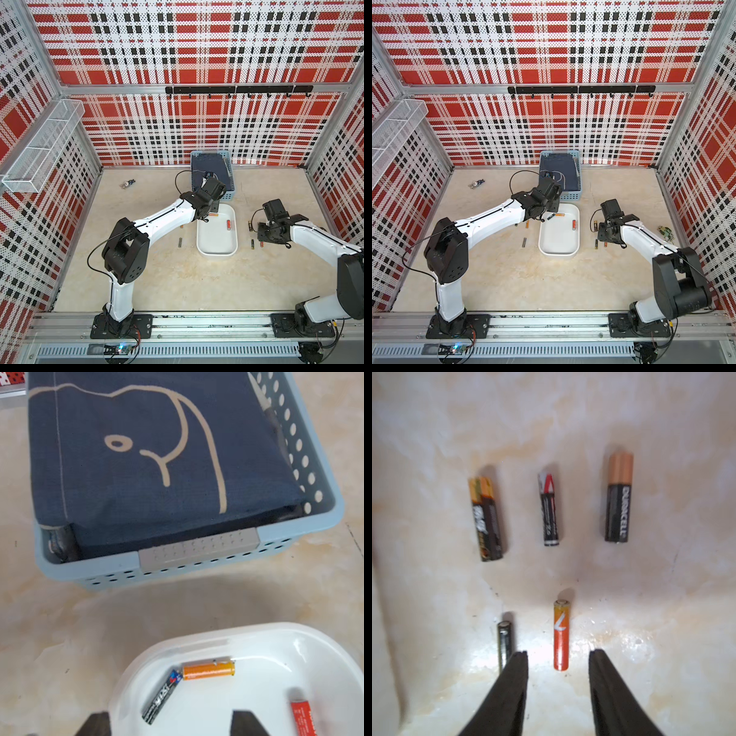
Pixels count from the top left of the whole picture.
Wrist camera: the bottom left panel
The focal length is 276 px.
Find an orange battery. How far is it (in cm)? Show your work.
Location: (207, 670)
Endpoints: (183, 672), (234, 666)
Apparent span = sqrt((234 - 183)**2 + (672 - 666)**2) = 51 px
Real span ~ 4.2 cm
Distance = focal length * real span / apparent span = 276 * 4.2 / 51 = 22.7 cm
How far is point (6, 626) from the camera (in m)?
0.246
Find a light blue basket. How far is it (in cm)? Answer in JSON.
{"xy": [321, 469], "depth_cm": 20.1}
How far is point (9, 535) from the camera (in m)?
0.273
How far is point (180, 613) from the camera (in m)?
0.250
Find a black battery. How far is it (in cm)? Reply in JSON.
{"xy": [160, 697], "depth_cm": 22.1}
